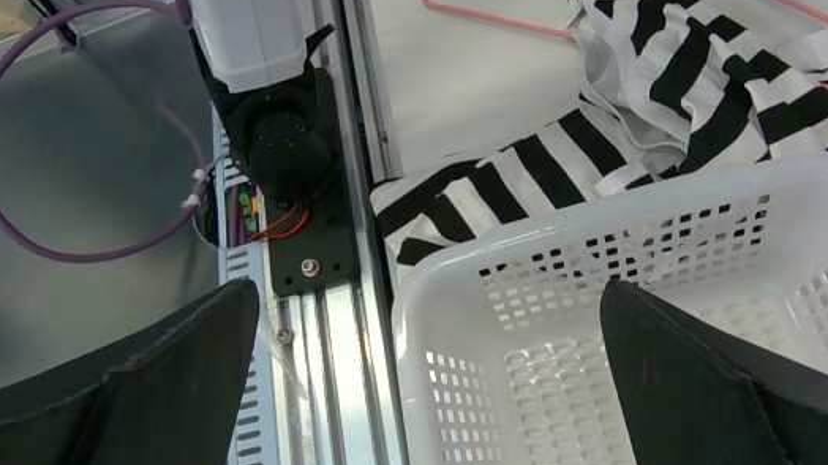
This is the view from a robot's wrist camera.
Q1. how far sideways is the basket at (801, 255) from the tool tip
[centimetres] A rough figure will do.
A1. Approximately 22cm right.

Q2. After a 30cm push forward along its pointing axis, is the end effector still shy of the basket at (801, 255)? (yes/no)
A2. No

